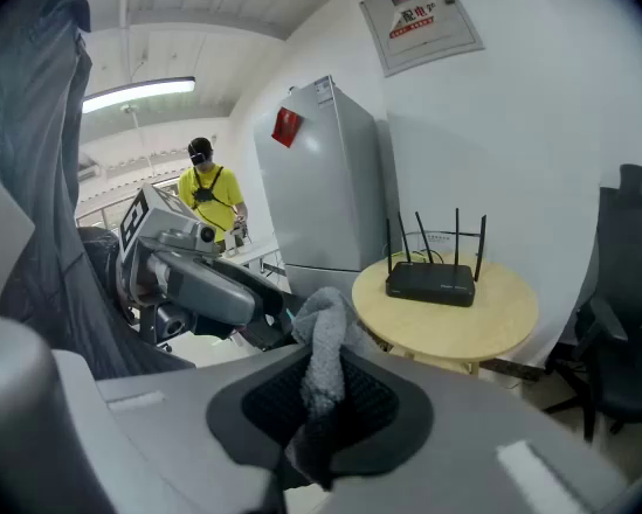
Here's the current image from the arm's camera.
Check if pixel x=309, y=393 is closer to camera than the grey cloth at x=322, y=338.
Yes.
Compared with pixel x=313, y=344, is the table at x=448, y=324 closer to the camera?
No.
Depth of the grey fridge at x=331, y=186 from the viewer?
69.6 centimeters.
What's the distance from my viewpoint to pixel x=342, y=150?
60.8 centimeters.
